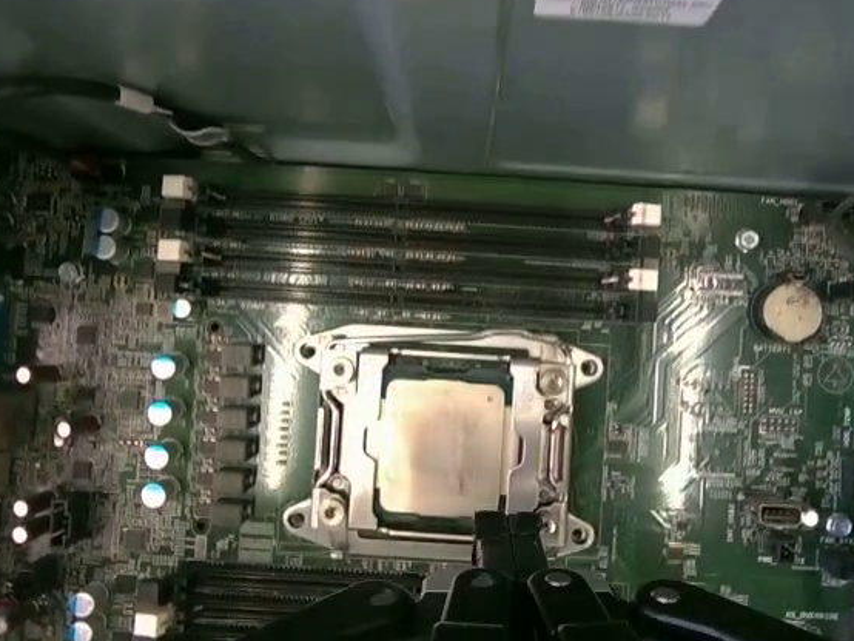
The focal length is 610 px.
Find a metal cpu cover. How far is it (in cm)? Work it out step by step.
Pixel: (446, 424)
Edge pixels: (316, 437), (570, 450)
Span in pixels = √((570 - 316)² + (450 - 437)²) = 254 px
Physical span ≈ 8.3 cm
Distance = focal length · physical span / span in pixels = 610 · 8.3 / 254 = 19.9 cm
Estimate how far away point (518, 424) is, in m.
0.196
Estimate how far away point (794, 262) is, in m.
0.207
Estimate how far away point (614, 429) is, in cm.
20.4
